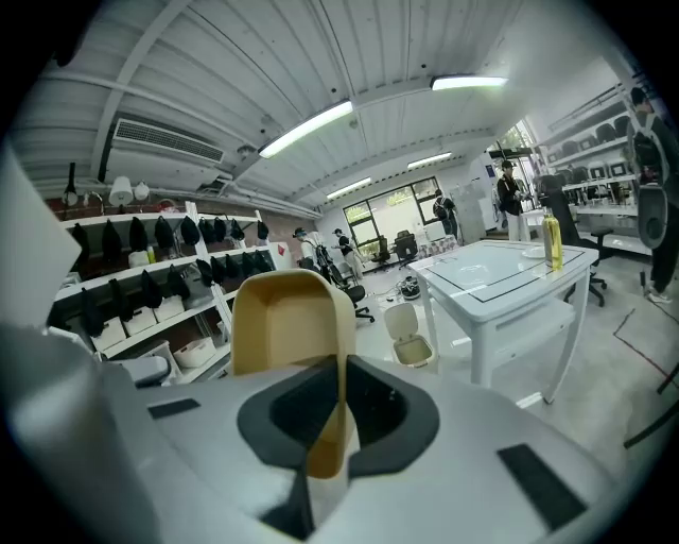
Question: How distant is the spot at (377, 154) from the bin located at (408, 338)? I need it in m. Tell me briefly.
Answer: roughly 4.0 metres

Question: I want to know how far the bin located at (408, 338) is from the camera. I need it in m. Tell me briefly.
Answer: Close to 0.9 metres.

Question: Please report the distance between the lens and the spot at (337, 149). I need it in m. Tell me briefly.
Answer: About 2.7 metres.

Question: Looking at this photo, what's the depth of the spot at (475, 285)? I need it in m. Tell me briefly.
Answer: Estimated at 0.4 metres.

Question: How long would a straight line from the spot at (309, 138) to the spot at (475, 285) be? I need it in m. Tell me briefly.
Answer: 3.0 metres

